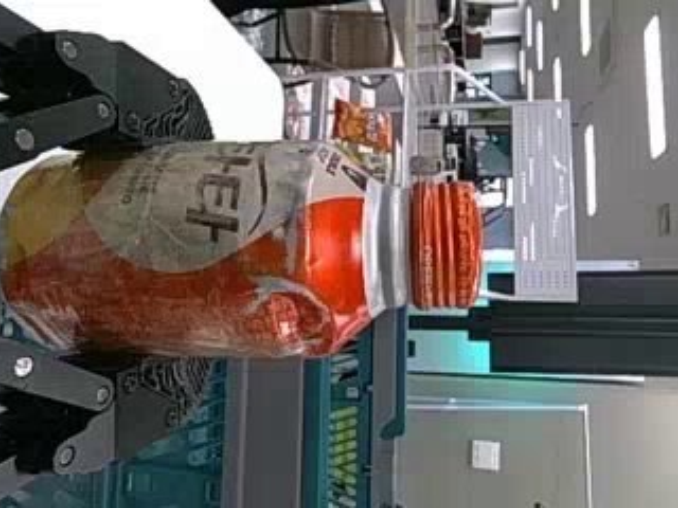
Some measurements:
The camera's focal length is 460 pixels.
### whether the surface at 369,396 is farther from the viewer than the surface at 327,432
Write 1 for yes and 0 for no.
1

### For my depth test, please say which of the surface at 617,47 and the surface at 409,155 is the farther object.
The surface at 617,47

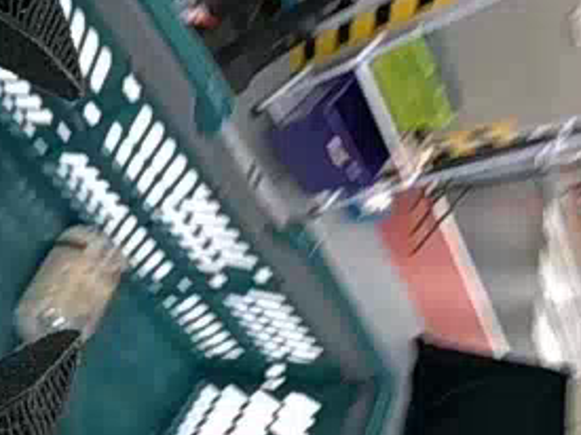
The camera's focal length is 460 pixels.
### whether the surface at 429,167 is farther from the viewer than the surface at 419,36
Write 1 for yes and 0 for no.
1

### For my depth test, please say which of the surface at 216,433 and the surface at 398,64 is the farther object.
The surface at 398,64

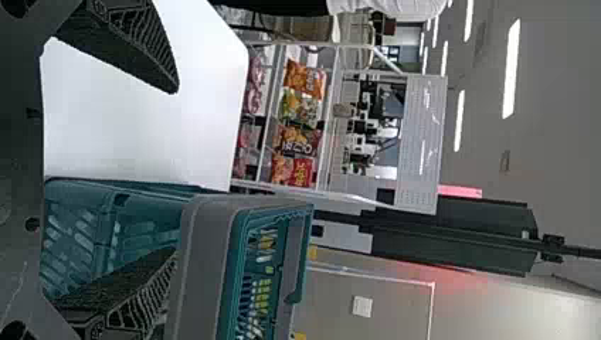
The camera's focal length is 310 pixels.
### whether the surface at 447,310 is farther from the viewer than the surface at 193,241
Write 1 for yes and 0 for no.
1

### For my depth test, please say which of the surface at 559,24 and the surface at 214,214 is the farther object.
The surface at 559,24

